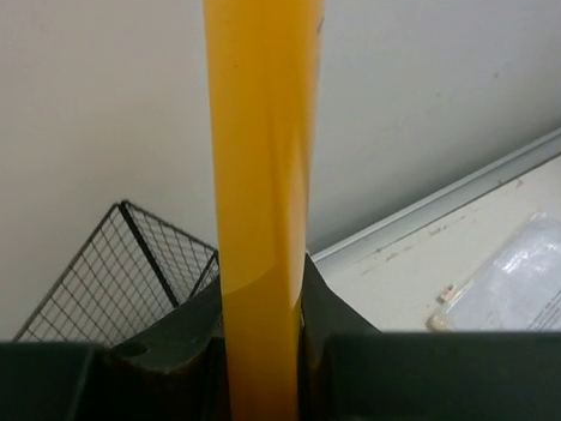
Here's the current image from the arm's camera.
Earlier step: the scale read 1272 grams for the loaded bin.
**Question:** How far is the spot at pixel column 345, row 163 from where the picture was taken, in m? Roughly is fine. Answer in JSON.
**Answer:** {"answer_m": 0.59}

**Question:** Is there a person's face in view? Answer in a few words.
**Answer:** No, no face is visible

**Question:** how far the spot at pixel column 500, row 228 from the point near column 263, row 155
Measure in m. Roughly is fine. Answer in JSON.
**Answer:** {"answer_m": 0.63}

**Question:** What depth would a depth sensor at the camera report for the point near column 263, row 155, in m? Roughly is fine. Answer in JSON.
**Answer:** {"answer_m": 0.07}

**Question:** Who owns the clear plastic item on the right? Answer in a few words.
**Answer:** Can't tell from the photo

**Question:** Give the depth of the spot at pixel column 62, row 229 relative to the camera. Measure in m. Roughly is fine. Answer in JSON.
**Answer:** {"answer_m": 0.45}

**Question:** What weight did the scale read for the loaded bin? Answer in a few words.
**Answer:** 1272 grams

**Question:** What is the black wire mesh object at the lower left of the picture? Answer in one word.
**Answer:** Basket

